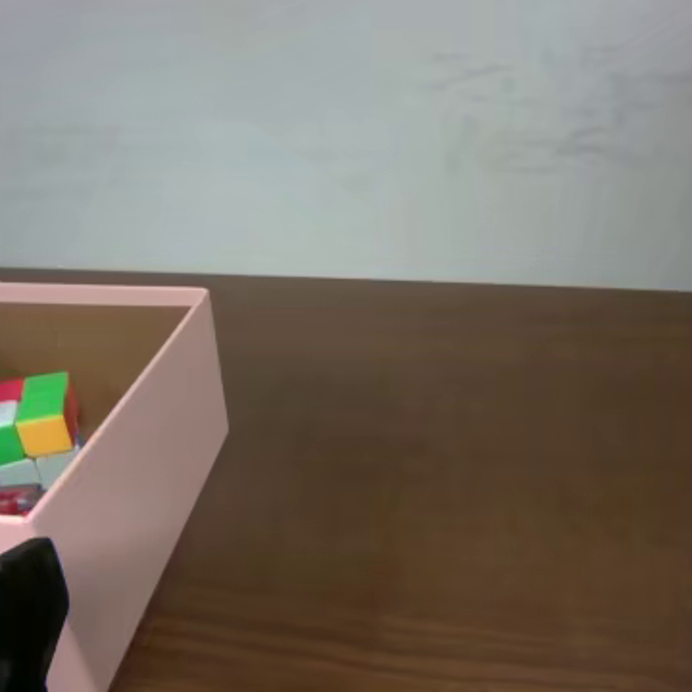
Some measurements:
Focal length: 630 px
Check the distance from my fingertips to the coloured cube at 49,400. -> roughly 320 mm
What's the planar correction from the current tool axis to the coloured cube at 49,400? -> 184 mm left; 107 mm down
